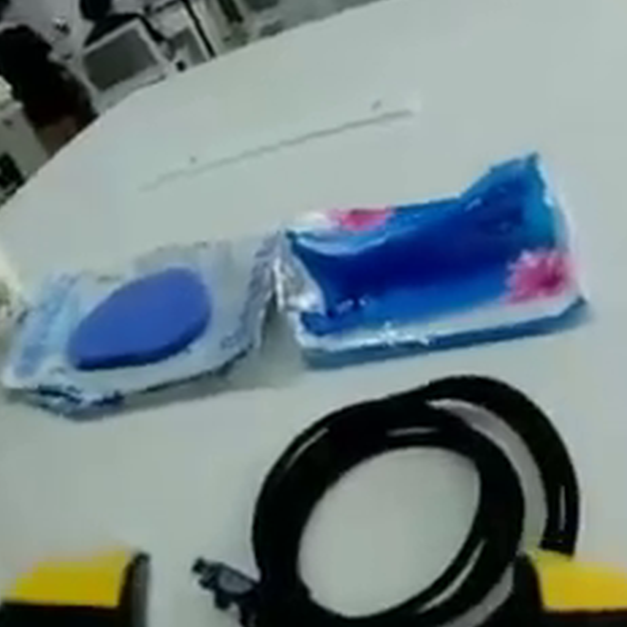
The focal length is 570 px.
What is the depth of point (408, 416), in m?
0.203
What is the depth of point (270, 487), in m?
0.198
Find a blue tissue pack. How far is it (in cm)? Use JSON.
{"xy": [476, 267], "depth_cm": 25.5}
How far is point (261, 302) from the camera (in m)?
0.275
